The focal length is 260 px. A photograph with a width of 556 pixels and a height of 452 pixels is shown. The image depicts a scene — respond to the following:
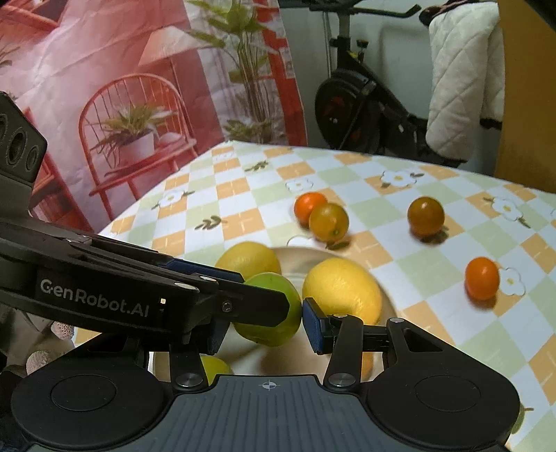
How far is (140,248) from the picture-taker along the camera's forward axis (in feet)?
0.491

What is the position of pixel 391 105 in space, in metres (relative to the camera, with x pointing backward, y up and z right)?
(-0.895, 0.582, 0.521)

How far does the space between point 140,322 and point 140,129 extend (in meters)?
0.957

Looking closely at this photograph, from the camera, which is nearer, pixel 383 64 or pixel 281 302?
pixel 281 302

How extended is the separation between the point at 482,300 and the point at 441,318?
52mm

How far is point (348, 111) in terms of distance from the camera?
1.101m

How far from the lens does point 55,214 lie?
752 millimetres

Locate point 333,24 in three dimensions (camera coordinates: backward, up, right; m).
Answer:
(-1.109, 1.312, 0.393)

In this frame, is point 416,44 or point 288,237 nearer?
point 288,237

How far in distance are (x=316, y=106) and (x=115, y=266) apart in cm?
149.7

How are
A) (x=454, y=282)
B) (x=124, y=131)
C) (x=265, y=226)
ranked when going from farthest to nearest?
(x=124, y=131) > (x=265, y=226) > (x=454, y=282)

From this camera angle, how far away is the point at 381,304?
6.73 inches

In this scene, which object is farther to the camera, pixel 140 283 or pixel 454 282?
pixel 454 282

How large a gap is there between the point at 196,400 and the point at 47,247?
6.3cm

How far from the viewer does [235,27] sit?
741mm

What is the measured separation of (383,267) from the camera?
0.792 ft

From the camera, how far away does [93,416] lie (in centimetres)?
3.7

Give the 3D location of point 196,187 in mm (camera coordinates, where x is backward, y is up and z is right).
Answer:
(-470, 104, -135)

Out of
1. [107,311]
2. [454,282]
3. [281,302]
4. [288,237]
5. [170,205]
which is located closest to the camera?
[107,311]

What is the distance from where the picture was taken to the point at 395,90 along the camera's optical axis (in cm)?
108.0

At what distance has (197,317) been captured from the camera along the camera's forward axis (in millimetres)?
90

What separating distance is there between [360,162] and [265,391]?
0.433 metres

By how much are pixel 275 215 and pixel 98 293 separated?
0.968 feet
